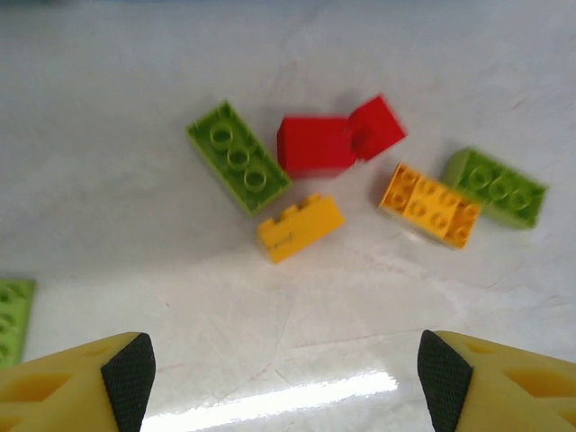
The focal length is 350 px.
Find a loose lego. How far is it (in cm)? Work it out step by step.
Position in the image: (431, 205)
Edge pixels: (389, 182), (472, 230)
Span in the image = sqrt((472 - 389)**2 + (230 - 182)**2) = 96 px
Real span ~ 6.3 cm
Depth = focal length * real span / span in the image = 350 * 6.3 / 96 = 23.0 cm
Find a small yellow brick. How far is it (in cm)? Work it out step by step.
Position in the image: (299, 228)
Edge pixels: (264, 246), (335, 204)
Span in the image = sqrt((335 - 264)**2 + (246 - 204)**2) = 82 px
Real span ~ 4.7 cm
Depth = focal length * real span / span in the image = 350 * 4.7 / 82 = 20.1 cm
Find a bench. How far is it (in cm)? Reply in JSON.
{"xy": [136, 73], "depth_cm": 22.5}
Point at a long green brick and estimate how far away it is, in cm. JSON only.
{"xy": [238, 170], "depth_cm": 20.9}
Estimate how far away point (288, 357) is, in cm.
22.0
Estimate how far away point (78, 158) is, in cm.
21.4
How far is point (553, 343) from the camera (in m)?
0.250
